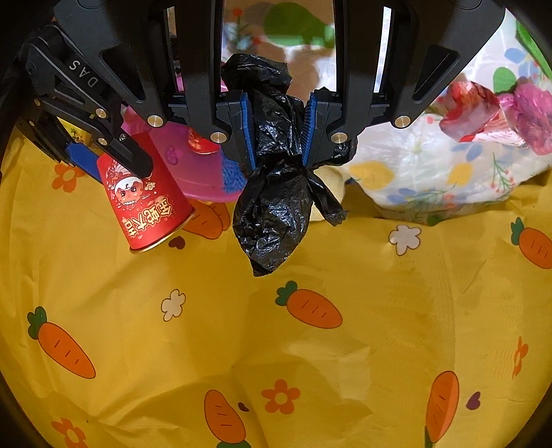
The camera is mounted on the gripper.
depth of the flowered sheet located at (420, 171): 0.285 m
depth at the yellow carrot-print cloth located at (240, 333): 0.456 m
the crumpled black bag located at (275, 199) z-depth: 0.096 m
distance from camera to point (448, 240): 0.272 m
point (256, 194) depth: 0.098 m
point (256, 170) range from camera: 0.100 m
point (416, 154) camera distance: 0.260 m
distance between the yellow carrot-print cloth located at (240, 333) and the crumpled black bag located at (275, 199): 0.458 m
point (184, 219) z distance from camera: 0.150 m
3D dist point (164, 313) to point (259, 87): 0.404 m
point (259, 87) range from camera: 0.089 m
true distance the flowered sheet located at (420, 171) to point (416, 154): 0.041 m
